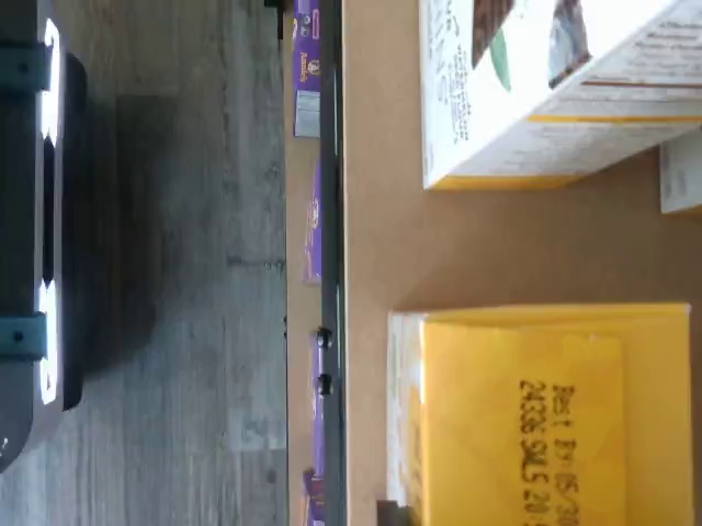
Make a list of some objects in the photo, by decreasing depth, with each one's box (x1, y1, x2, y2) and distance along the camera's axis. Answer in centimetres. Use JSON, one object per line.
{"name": "purple box", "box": [303, 469, 325, 526], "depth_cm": 81.9}
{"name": "purple box", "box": [304, 163, 322, 284], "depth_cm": 75.7}
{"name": "purple box", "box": [293, 0, 321, 138], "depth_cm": 71.6}
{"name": "purple box", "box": [310, 335, 325, 477], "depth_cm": 70.6}
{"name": "white box", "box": [420, 0, 702, 188], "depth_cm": 15.2}

